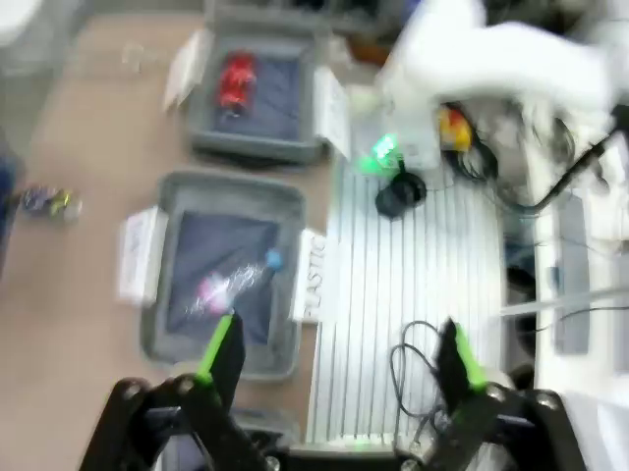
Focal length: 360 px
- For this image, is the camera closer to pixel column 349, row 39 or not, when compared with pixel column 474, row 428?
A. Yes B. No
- B.
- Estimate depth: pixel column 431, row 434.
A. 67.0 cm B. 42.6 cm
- A.
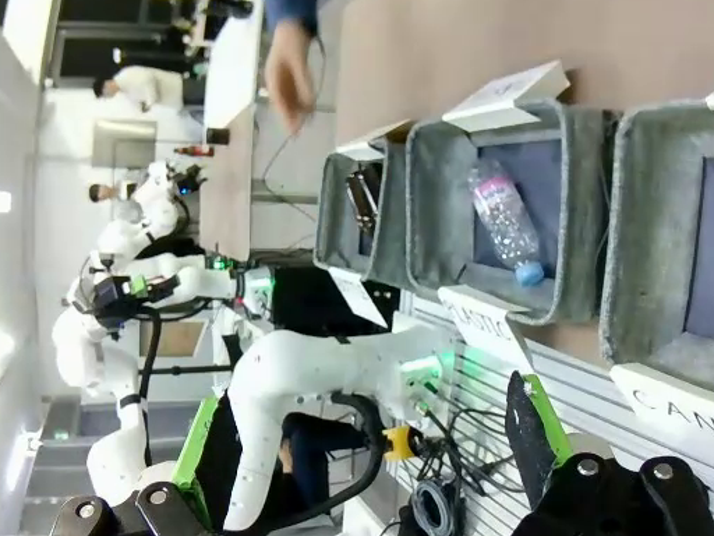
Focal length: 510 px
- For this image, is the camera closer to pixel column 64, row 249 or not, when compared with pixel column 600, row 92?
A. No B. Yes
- A.
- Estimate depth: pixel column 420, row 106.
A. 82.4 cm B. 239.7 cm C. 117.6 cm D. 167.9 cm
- A.
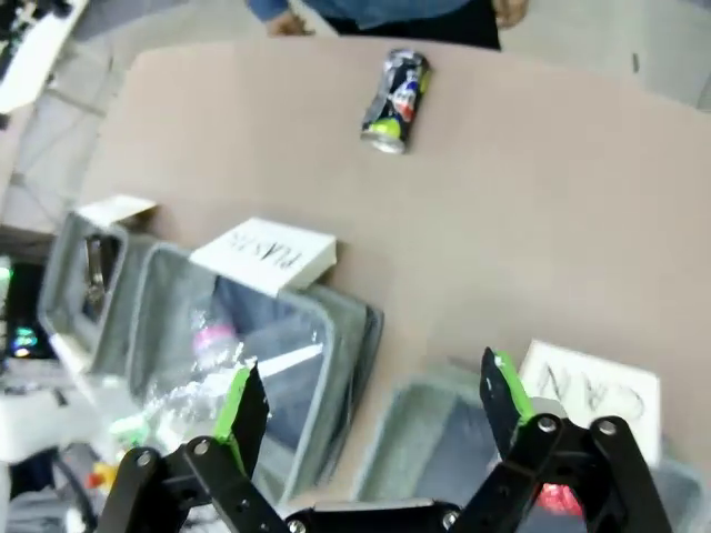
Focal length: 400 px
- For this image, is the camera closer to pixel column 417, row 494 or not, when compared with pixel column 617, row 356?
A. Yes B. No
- B.
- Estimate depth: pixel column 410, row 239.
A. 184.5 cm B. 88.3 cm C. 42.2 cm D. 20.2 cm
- C.
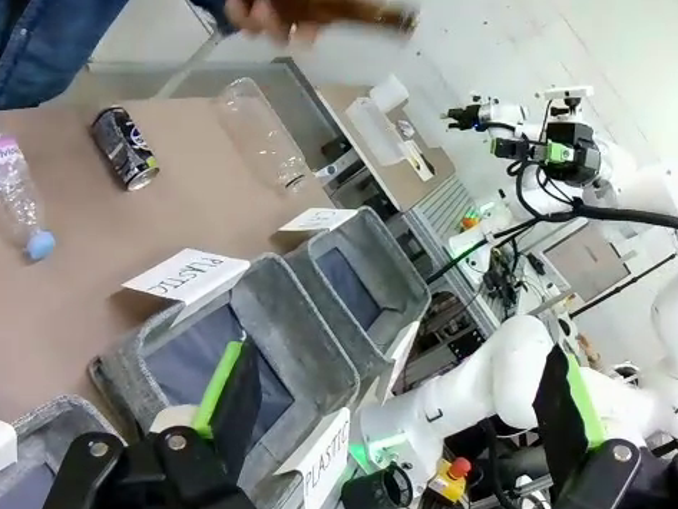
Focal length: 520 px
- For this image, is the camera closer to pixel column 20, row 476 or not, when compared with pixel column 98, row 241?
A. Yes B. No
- A.
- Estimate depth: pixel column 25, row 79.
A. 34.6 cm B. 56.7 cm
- B.
